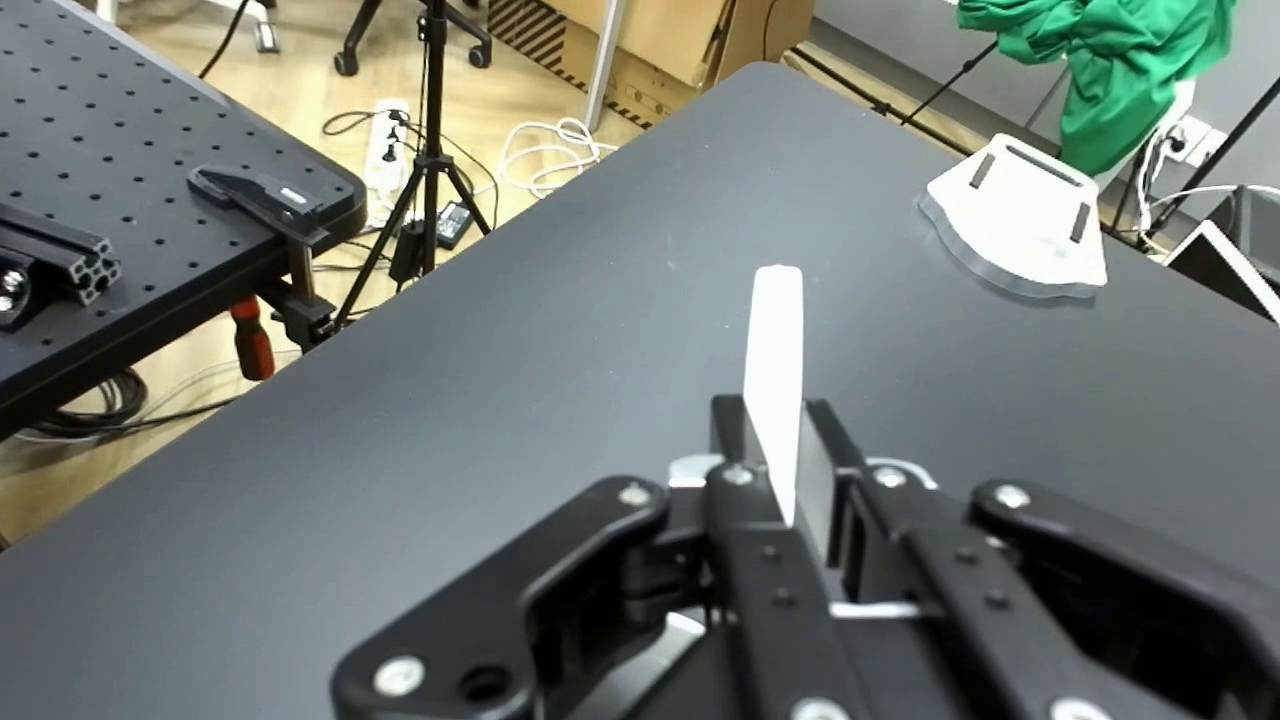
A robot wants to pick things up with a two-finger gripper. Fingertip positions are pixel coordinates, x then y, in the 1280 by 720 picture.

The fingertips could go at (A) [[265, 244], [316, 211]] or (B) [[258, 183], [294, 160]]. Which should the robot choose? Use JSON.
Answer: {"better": "A", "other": "misses"}

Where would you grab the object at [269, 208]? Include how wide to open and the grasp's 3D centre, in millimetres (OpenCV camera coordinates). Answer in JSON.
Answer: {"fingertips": [[277, 252], [329, 217]], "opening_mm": 48, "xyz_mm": [-230, -88, 498]}

